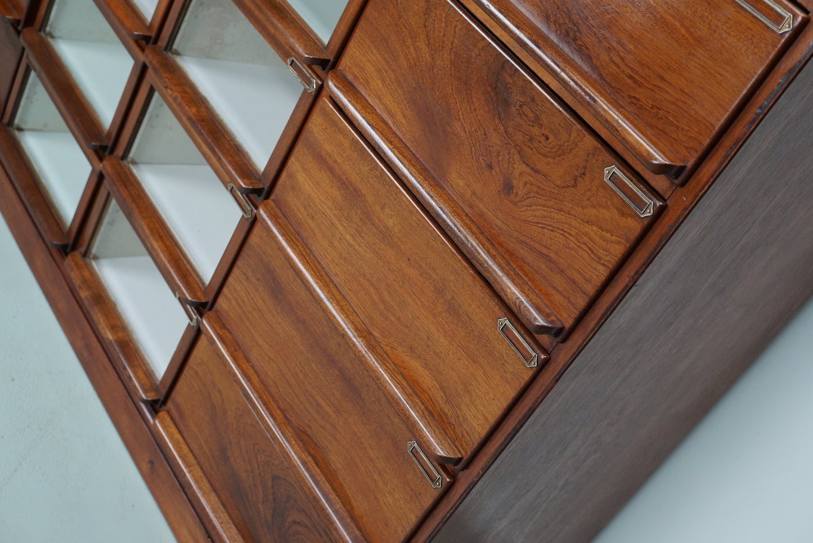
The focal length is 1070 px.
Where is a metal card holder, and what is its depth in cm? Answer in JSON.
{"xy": [634, 193], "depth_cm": 115.8}
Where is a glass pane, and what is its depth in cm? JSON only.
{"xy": [183, 188], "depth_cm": 189.7}
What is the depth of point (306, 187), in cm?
150.9
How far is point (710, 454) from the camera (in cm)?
164.9
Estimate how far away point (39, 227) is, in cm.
211.3
